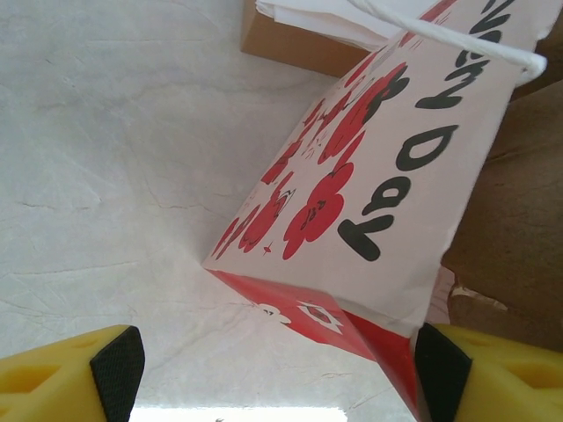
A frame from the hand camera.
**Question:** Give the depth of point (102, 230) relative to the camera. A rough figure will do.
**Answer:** 28 cm

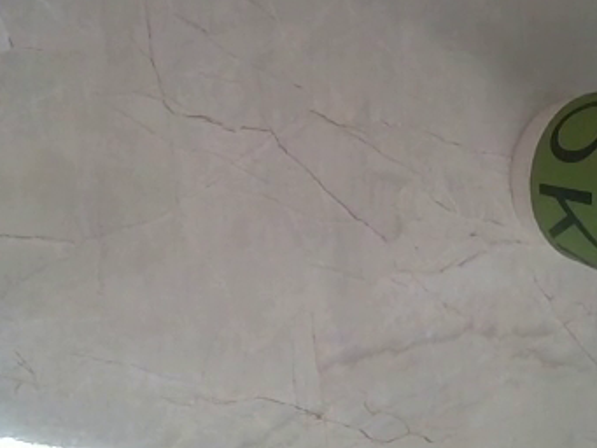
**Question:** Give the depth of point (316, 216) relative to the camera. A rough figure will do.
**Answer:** 24 cm

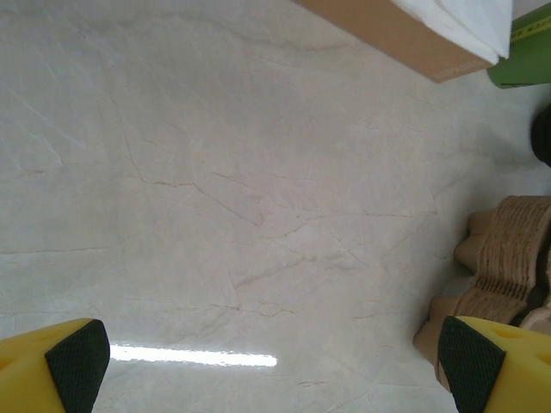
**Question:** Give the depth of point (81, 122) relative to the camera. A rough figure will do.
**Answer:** 21 cm

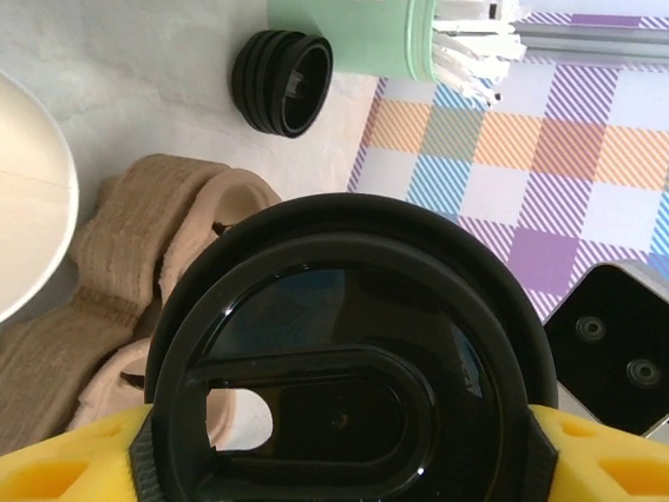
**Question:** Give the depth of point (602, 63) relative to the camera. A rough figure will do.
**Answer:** 70 cm

